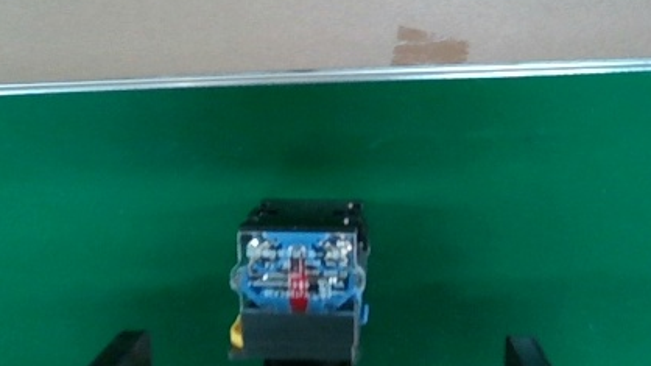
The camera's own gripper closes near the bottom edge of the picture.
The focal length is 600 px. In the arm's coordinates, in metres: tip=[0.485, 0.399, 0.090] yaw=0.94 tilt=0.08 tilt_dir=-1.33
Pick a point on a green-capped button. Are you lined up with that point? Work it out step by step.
Green-capped button: pixel (299, 301)
Where the gripper would land: (333, 351)
Error right in the image ≈ -0.006 m
Error up in the image ≈ 0.023 m
Image right, in the arm's axes = (cos(yaw), sin(yaw)) = (cos(0.94), sin(0.94)) = (0.590, 0.808)
Image up, in the arm's axes = (-sin(yaw), cos(yaw)) = (-0.808, 0.590)
Move = error right · image right + error up · image up = -0.006 · (0.590, 0.808) + 0.023 · (-0.808, 0.590) = (-0.022, 0.009) m
New position = tip + move = (0.485, 0.399) + (-0.022, 0.009) = (0.463, 0.408) m
Length of the move = √((-0.022)² + 0.009²) = 0.024 m
Lined up (within 0.02 m)? 0.024 ≥ 0.02, so no
